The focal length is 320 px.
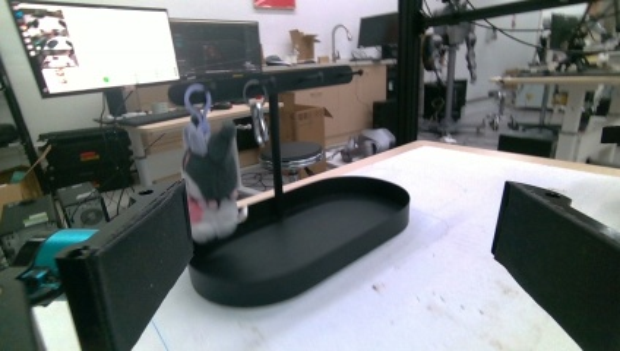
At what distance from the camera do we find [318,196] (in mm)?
489

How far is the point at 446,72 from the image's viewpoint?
11.915ft

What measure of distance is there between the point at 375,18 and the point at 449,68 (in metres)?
0.99

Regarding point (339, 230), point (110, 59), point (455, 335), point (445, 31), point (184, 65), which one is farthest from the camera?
point (445, 31)

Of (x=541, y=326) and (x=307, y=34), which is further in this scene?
(x=307, y=34)

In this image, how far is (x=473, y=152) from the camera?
68.4cm

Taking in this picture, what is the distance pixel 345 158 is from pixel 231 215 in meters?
2.42

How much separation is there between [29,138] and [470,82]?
15.212ft

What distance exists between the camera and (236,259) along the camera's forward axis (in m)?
0.35

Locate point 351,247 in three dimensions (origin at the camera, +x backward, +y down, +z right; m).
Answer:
(-0.328, 0.075, 0.043)

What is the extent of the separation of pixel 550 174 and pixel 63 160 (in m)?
2.76

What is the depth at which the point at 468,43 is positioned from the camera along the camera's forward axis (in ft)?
11.18

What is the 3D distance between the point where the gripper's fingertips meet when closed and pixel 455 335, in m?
0.20

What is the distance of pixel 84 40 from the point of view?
1336 mm

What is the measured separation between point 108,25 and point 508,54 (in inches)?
175.36

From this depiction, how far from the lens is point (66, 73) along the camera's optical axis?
1.32 metres

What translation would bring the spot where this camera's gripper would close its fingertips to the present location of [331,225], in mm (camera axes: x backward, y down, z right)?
(-299, 58, 18)

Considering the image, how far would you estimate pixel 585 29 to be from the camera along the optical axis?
1837 millimetres

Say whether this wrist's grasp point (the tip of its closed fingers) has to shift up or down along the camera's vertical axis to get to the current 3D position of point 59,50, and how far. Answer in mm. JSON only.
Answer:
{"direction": "up", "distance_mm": 519}

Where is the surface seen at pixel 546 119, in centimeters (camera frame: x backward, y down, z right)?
(-391.6, -70.1, 293.4)

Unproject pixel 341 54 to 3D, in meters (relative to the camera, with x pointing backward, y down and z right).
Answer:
(-3.646, -1.389, 0.358)

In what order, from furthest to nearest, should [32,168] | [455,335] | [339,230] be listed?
1. [32,168]
2. [339,230]
3. [455,335]

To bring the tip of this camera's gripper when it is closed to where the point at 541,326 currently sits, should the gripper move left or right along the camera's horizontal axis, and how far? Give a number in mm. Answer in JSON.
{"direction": "right", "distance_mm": 169}

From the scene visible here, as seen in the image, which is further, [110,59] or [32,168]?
[32,168]

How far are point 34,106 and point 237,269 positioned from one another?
2.85 m

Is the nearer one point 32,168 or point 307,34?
point 32,168

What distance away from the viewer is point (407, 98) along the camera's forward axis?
169.0 centimetres
